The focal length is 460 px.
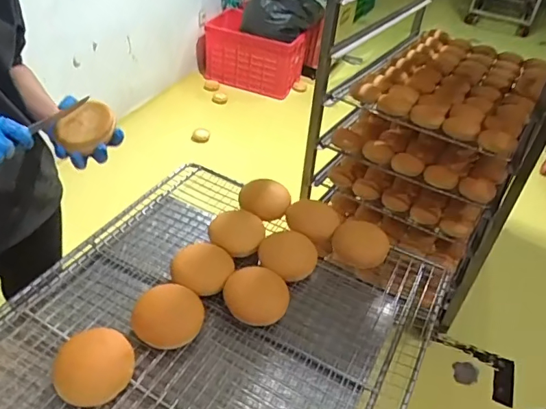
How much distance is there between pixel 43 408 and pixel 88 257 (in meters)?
0.249

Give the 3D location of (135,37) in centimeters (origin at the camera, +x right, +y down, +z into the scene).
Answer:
(-80.5, -97.8, 268.5)

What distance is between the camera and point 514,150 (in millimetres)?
1175

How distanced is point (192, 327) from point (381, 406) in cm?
27.3

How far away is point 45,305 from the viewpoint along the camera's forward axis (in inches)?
27.72

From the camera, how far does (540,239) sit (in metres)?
2.243

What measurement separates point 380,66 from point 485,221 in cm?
59.7

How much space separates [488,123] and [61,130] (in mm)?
1059

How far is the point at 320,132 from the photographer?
155.1 centimetres

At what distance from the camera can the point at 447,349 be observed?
66.04 inches

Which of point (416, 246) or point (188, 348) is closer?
point (188, 348)

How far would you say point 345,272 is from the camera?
78.8 centimetres

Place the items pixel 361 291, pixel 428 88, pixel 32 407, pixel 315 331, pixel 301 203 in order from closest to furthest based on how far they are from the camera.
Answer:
pixel 32 407, pixel 315 331, pixel 361 291, pixel 301 203, pixel 428 88

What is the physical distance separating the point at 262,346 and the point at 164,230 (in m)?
0.305

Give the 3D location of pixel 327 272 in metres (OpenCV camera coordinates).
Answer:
(0.093, 0.115, 0.780)

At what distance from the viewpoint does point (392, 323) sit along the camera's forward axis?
28.73 inches

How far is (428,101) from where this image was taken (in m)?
1.349

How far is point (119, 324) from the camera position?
684 millimetres

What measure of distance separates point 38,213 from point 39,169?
92mm

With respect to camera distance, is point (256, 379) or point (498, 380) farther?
point (498, 380)

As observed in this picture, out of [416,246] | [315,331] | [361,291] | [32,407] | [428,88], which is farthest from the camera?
[416,246]

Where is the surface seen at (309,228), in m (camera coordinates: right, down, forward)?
(0.071, 0.046, 0.883)

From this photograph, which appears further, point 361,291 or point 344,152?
point 344,152
